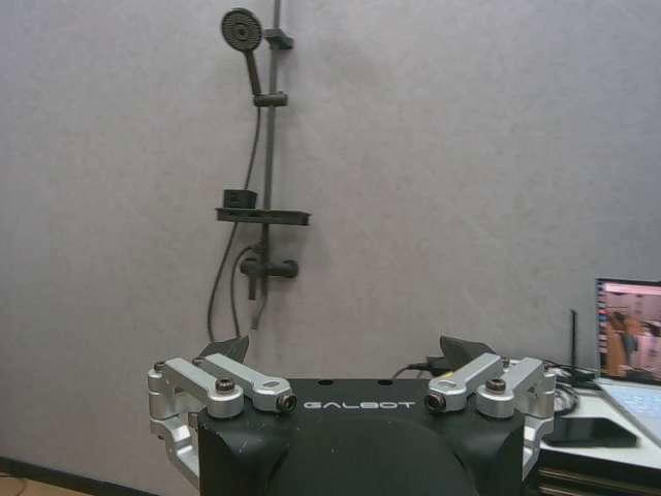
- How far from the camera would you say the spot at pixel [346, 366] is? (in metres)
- 1.27m
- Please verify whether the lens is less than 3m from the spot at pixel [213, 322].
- yep
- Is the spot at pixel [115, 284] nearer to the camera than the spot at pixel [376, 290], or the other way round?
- the spot at pixel [376, 290]
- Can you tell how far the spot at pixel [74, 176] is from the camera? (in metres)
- 1.52m
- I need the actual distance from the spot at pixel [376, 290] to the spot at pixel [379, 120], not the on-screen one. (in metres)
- 0.52m
